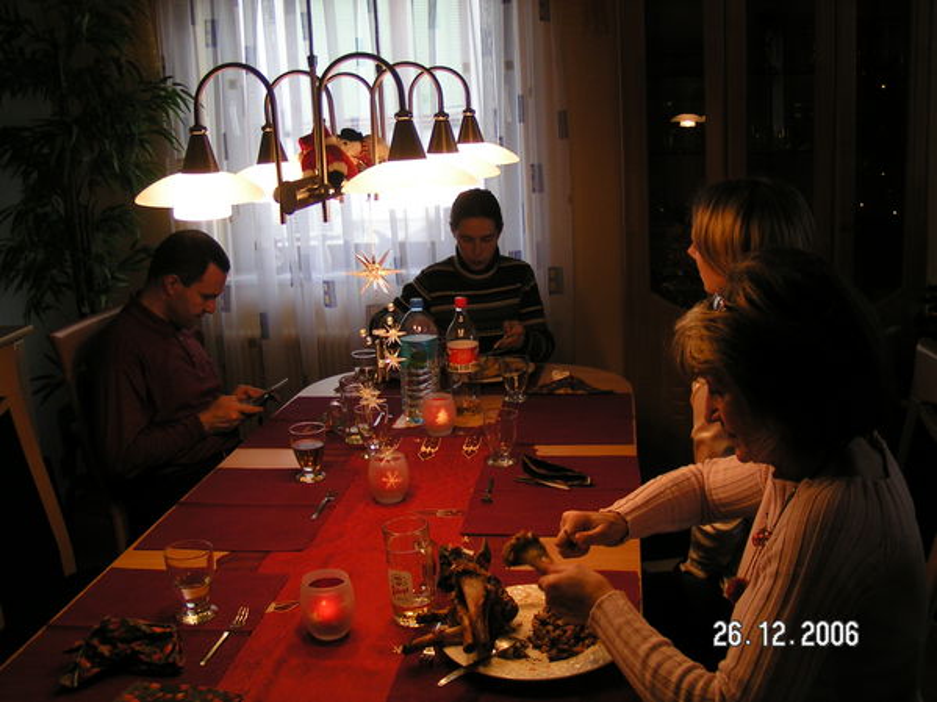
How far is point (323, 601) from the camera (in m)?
1.52
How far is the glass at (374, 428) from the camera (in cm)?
237.6
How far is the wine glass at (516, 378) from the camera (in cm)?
272.8
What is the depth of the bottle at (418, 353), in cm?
276.2
